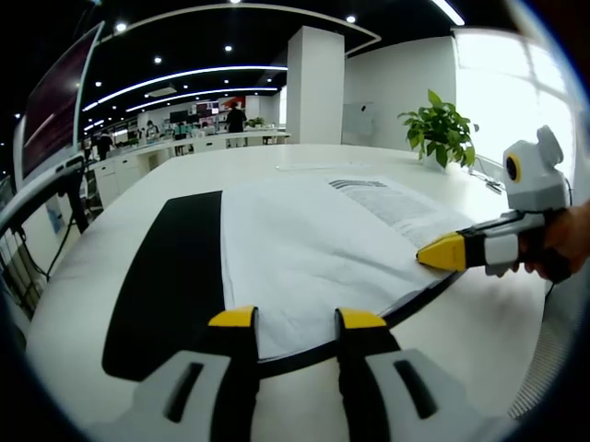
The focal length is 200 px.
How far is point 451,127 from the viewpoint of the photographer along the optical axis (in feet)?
1.834

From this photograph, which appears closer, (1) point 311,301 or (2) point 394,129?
(1) point 311,301

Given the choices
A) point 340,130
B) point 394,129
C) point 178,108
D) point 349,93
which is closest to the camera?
point 394,129

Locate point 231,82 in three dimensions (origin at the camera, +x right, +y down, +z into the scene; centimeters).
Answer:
(-217.6, -461.9, 497.7)

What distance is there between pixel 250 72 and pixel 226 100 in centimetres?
142.8

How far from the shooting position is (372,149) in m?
1.075

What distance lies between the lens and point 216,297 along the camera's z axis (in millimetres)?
130

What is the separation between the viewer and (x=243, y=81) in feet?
16.705

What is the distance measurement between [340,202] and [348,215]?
4.0cm

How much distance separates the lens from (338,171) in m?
0.480

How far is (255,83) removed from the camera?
17.351ft

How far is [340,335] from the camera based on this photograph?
9.0 centimetres

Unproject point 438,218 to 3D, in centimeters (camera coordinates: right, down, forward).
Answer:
(20.5, -0.3, 22.8)

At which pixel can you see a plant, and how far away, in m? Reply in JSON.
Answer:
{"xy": [443, 129], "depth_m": 0.583}

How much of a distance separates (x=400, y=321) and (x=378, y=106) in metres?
3.428

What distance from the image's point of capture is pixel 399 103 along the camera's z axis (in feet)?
7.302

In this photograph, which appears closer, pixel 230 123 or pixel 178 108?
pixel 230 123

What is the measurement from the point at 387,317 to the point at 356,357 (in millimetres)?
62
